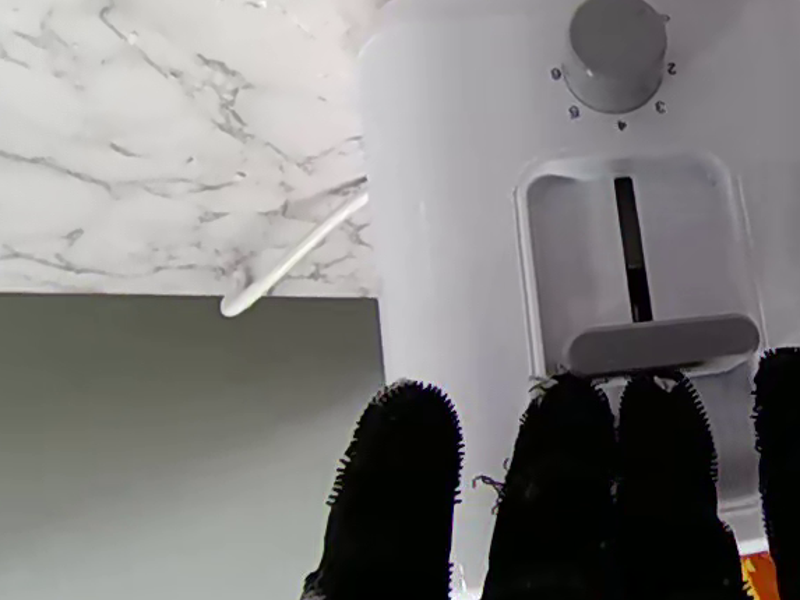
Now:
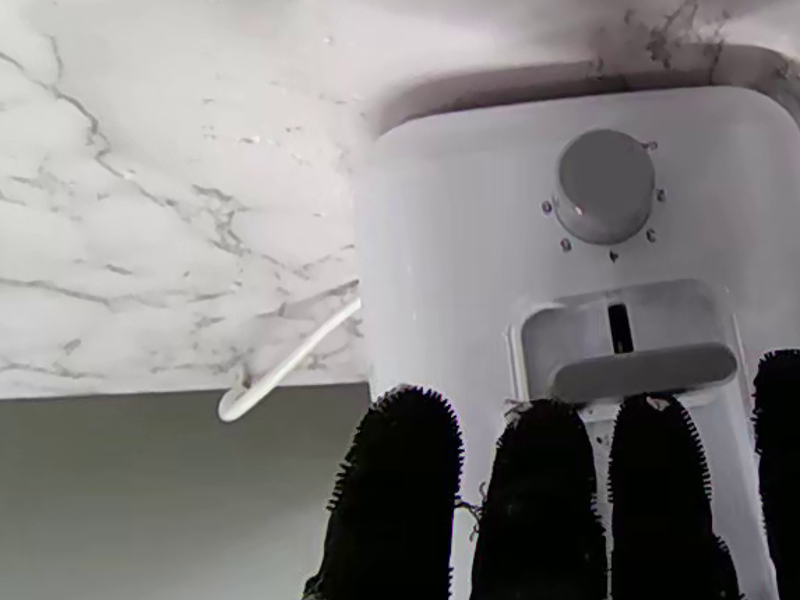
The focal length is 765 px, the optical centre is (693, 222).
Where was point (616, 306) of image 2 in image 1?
[623, 178]
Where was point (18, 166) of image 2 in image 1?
[21, 20]
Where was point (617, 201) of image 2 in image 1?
[628, 59]
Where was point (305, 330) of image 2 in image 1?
[306, 231]
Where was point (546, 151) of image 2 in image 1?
[557, 16]
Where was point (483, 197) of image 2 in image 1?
[492, 60]
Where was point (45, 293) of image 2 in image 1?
[47, 173]
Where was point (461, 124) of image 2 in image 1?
out of view
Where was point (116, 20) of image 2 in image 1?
out of view
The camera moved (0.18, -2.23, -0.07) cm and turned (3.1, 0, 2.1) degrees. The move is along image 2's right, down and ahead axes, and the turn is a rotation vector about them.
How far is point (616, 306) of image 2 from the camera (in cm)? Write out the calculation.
Match in image 1: (623, 178)
Lens distortion: small
With the camera's turn undone = (623, 178) rotated by (-3.1, 0, -2.1) degrees = (622, 222)
Parallax in y = 222 - 306 = -84 px
Pixels from centre = 222 - 222 = 0 px
Depth = (focal length * move down - pixels from centre * move ahead) / parallax = (765 * (-2.23) - 0 * (-0.07)) / (-84) = (-1705.95 - 0) / (-84) = -1705.95 / (-84) = 20.3 cm
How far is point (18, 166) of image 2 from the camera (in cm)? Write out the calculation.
Match in image 1: (21, 20)
Lens distortion: too large to triangulate
Depth by eye ≈ 21.5 cm
